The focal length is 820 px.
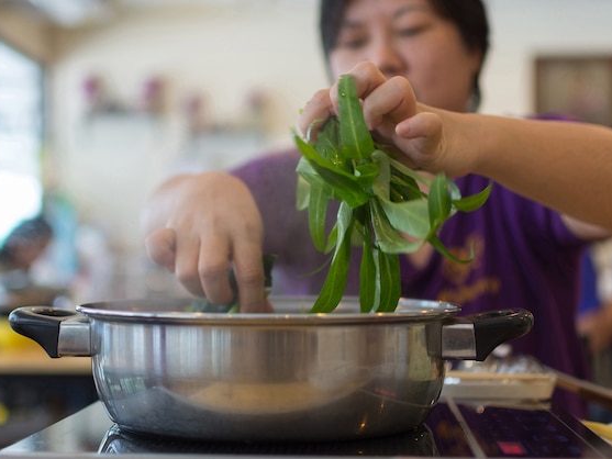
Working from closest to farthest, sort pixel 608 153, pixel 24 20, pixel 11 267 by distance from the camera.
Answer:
pixel 608 153, pixel 11 267, pixel 24 20

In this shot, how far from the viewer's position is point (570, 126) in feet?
2.94

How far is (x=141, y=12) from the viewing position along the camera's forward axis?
19.1 ft

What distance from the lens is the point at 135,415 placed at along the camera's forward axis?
58 centimetres

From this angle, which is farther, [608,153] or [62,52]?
[62,52]

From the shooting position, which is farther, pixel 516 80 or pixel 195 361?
pixel 516 80

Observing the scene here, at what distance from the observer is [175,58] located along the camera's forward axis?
5.83 meters

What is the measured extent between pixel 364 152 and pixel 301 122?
0.27ft

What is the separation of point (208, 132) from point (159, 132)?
0.36 metres

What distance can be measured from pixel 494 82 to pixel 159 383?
542 cm

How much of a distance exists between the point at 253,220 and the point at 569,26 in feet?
17.7

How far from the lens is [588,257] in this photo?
2.97m

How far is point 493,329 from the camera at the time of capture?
613 mm

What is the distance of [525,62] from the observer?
5.67 m

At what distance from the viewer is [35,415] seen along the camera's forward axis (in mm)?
2592

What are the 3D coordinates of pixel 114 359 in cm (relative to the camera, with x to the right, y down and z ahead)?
(-14, 9, 58)

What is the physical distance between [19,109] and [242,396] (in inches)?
218

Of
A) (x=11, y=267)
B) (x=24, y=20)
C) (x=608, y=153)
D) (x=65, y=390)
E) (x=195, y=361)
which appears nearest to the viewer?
(x=195, y=361)

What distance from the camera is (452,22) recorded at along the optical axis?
118 centimetres

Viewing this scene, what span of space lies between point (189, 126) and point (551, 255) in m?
4.76

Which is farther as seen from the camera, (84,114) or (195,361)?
(84,114)

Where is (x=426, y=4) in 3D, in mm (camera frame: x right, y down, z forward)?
(171, -318, 1153)

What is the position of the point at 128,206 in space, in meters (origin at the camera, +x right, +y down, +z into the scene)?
(-1.27, -0.16, 5.86)
